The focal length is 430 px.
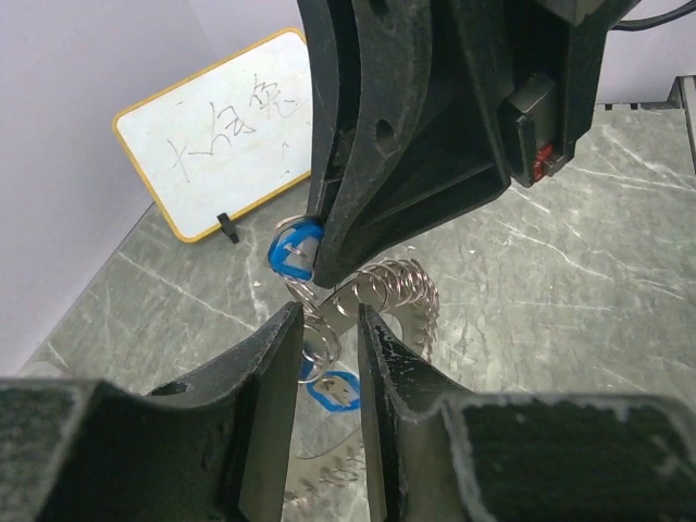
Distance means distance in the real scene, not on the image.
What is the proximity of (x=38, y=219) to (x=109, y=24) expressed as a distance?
0.289 meters

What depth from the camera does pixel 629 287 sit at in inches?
15.39

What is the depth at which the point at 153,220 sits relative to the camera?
64.9 cm

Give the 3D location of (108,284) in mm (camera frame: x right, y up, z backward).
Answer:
(-329, -28, -582)

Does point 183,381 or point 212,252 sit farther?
point 212,252

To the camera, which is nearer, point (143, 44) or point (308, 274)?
point (308, 274)

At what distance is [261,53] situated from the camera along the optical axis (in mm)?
609

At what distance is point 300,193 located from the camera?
60.0cm

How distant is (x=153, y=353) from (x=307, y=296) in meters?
0.385

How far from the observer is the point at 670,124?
19.87 inches

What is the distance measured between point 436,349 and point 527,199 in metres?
0.217

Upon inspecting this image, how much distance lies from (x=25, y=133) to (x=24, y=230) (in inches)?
4.72

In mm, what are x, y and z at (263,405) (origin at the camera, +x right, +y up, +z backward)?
(-17, -29, -87)

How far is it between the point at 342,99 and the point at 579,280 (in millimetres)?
374

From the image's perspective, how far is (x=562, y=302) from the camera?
39.8cm

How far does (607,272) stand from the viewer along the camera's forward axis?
40.6 cm

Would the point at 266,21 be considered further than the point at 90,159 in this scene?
Yes

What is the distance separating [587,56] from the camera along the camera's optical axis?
96 millimetres

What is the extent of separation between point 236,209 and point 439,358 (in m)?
0.329

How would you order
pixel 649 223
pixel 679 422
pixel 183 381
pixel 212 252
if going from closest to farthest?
pixel 679 422, pixel 183 381, pixel 649 223, pixel 212 252

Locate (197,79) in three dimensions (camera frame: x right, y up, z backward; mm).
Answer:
(-210, 258, -594)

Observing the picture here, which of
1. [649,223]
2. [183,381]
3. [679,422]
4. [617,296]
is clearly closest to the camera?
[679,422]

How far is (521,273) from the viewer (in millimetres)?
430
